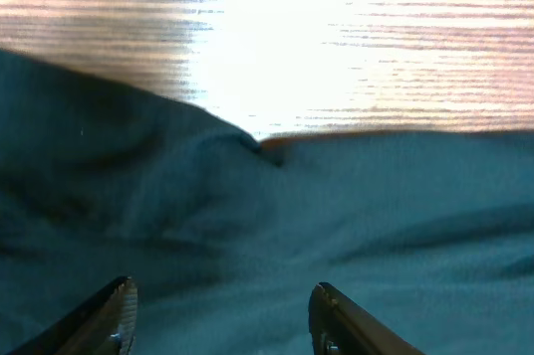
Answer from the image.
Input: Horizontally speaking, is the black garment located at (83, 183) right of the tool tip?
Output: No.
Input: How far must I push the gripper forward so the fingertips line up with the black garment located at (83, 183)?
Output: 2.8 in.
